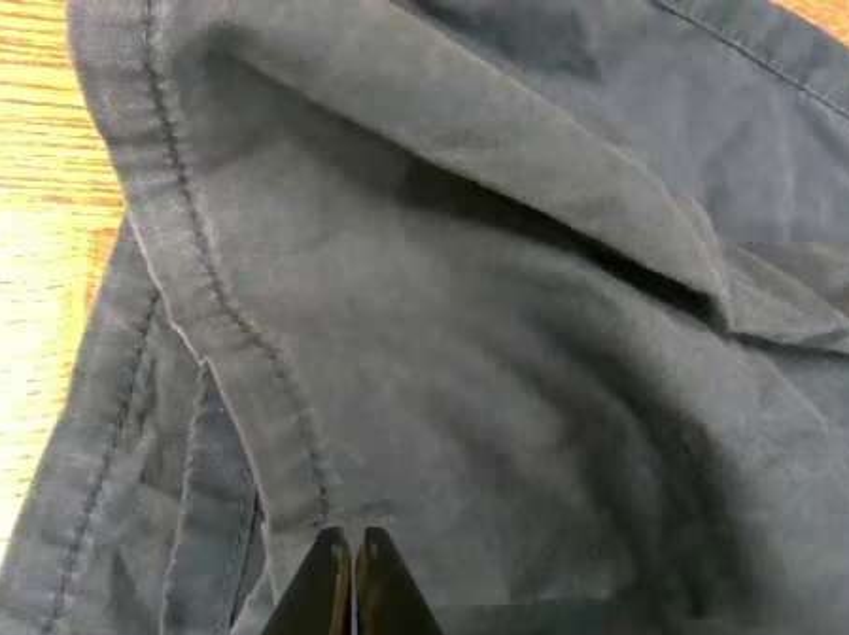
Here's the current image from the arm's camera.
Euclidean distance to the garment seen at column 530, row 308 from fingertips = 7.9 centimetres.
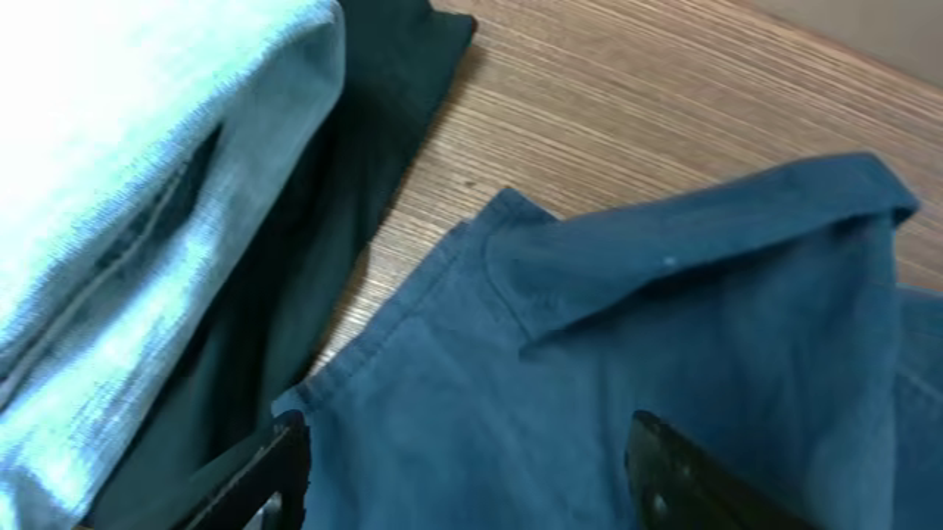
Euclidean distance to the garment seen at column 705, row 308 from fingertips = 16.1 centimetres.
